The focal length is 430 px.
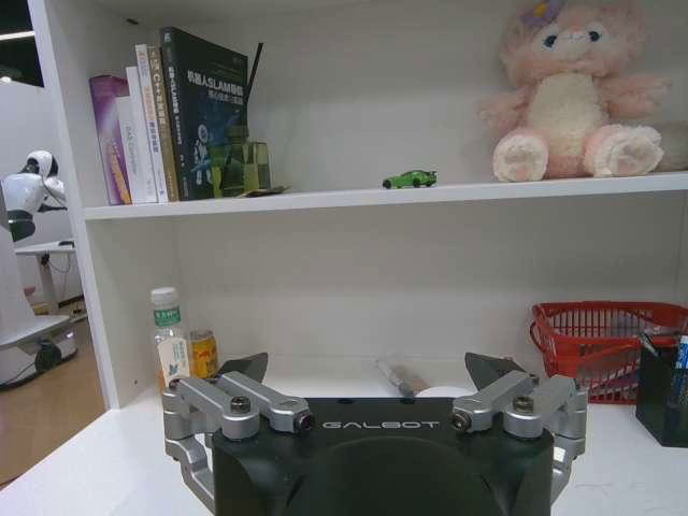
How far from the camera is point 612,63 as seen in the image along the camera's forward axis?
1.970ft

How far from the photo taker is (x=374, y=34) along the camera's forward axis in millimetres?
744

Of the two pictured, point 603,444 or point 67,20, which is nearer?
point 603,444

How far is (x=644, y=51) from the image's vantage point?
0.678 meters

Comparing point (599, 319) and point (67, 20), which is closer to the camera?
point (67, 20)

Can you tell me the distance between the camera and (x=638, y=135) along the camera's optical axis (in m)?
0.508

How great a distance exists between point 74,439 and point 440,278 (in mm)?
666

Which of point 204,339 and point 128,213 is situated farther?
point 204,339

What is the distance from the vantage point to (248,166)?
703 millimetres

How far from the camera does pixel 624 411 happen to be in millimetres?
623

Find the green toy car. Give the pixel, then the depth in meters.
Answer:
(410, 177), 0.602 meters

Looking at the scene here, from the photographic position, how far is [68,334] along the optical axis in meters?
2.847

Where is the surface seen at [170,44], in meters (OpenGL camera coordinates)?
(-0.263, 0.328, -0.626)

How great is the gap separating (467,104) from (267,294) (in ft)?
1.744

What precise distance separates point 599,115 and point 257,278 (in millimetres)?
662

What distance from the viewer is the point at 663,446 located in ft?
1.779

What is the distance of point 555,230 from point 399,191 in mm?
367

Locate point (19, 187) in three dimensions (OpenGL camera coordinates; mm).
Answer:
(-2080, 487, -2668)
